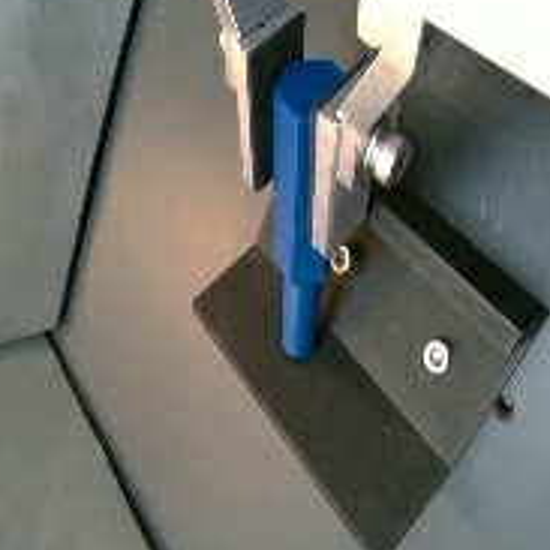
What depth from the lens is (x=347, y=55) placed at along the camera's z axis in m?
0.211

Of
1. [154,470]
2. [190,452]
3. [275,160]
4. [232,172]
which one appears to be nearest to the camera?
[275,160]

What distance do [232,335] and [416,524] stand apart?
0.100 meters

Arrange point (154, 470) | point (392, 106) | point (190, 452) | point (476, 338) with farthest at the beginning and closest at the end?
point (154, 470) → point (190, 452) → point (476, 338) → point (392, 106)

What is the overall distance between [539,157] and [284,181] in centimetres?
9.2

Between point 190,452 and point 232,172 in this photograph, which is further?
point 190,452

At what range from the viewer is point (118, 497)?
1.053 feet

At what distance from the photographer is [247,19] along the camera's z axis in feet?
0.421

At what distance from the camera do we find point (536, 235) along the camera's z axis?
0.166 metres

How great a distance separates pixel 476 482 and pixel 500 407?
0.025 meters

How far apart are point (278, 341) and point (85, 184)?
19.5 centimetres

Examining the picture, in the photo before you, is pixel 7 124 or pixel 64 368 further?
pixel 64 368

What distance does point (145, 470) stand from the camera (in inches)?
12.43

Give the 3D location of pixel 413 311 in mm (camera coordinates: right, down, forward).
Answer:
(56, 11, 188)

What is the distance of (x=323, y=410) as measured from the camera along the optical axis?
7.64 inches

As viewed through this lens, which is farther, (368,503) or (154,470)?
(154,470)

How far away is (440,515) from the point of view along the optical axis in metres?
0.190

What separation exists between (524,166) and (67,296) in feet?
1.077

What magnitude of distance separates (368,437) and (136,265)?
18.8cm

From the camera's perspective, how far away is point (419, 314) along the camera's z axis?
0.186 m

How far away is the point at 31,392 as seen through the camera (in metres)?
0.365

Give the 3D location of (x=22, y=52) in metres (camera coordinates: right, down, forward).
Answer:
(-0.163, -0.108, 0.305)

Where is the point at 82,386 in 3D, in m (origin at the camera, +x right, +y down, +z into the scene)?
(-0.150, 0.065, 0.363)
